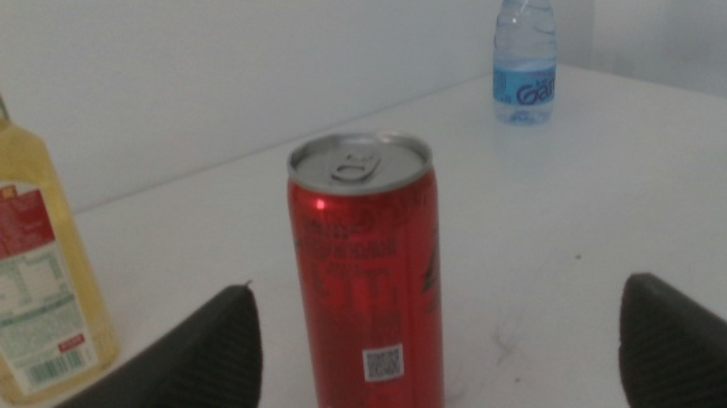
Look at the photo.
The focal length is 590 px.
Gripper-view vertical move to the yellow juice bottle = Down.
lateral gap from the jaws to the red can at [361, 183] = 1 inch left.
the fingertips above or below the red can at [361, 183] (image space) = Below.
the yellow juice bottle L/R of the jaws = Left.
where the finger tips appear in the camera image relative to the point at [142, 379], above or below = Above.
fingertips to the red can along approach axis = 3 inches.
